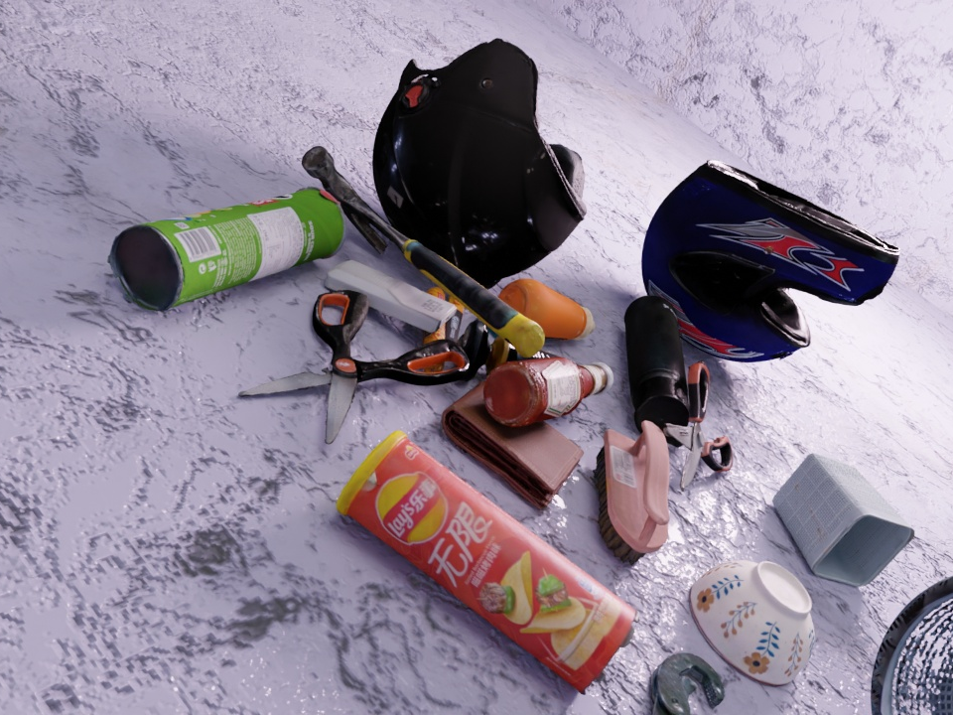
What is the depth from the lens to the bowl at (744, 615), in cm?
78.5
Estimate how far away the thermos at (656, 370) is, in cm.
108.2
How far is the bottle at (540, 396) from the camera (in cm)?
86.2
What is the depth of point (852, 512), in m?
0.939
